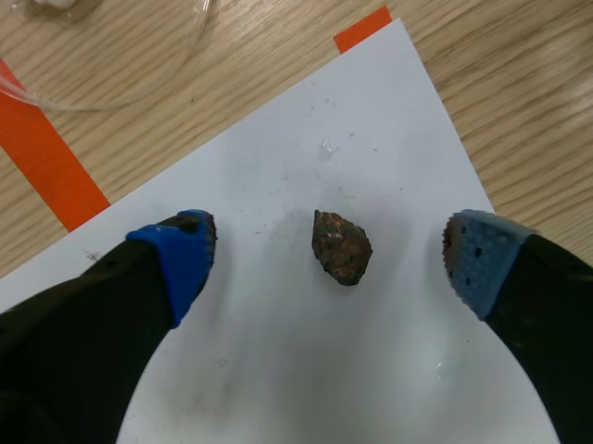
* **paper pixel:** 371,119
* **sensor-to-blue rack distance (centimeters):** not in the image
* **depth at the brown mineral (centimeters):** 11.4
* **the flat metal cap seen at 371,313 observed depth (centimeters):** not in this picture
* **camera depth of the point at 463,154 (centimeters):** 12.6
